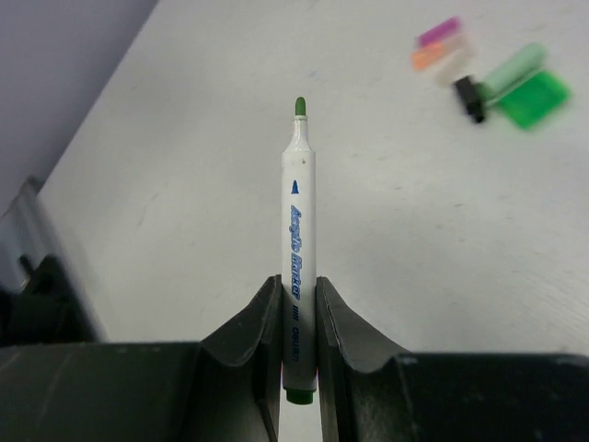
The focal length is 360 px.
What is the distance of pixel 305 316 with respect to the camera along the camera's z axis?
0.404 ft

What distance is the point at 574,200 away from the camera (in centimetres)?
20.9

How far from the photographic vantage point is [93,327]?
40.4cm

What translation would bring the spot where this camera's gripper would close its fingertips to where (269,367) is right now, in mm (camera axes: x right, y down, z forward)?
(-6, 13, -71)

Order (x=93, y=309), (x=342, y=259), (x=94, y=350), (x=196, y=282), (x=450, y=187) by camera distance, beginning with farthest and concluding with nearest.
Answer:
1. (x=93, y=309)
2. (x=196, y=282)
3. (x=342, y=259)
4. (x=450, y=187)
5. (x=94, y=350)

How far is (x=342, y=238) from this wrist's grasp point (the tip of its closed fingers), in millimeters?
133

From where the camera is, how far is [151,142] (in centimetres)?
44.6

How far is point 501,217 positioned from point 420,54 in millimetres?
144

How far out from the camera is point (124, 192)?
447 millimetres

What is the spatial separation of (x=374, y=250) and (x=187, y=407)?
23.7cm

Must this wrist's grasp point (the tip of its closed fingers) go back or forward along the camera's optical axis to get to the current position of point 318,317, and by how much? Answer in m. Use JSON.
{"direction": "back", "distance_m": 0.037}

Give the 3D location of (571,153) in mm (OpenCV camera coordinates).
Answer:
(163, -44, 216)

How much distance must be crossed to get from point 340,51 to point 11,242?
1.859 ft

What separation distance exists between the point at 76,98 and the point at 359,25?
47.7 cm

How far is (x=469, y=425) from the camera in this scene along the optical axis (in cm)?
2.9

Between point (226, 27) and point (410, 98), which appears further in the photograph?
point (226, 27)

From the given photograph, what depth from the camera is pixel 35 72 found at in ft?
1.701

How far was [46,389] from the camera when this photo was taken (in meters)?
0.032

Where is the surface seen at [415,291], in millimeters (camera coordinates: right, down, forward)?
(76, 43, 241)

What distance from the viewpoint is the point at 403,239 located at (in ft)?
0.835

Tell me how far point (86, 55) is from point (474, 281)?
619 mm

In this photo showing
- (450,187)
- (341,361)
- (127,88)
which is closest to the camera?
(341,361)

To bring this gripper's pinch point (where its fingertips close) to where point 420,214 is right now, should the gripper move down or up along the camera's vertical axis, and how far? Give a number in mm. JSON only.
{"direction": "up", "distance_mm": 27}

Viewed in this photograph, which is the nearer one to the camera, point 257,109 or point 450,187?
point 450,187

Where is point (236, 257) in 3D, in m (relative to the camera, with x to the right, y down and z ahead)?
(-0.058, 0.028, 0.327)

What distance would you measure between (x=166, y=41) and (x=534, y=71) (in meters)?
0.456

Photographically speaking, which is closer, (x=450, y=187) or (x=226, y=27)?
(x=450, y=187)
